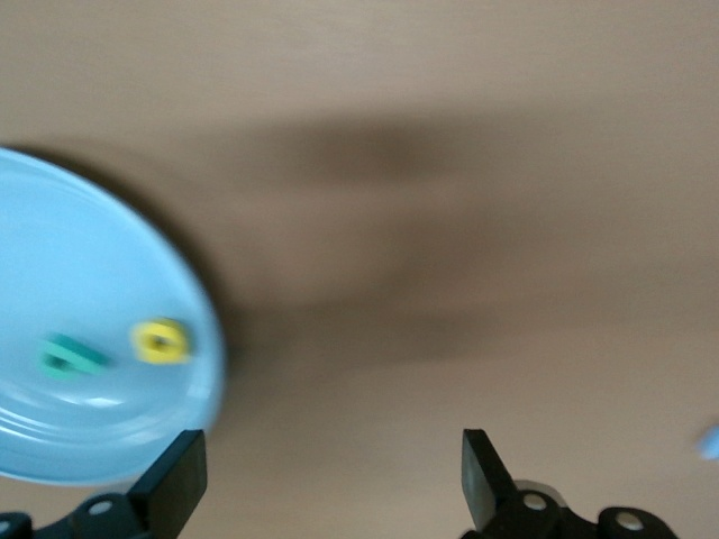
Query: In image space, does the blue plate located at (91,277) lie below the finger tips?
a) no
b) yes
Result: a
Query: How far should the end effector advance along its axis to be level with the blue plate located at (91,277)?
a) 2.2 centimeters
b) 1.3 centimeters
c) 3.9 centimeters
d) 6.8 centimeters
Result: d
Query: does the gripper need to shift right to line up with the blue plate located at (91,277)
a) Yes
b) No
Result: b
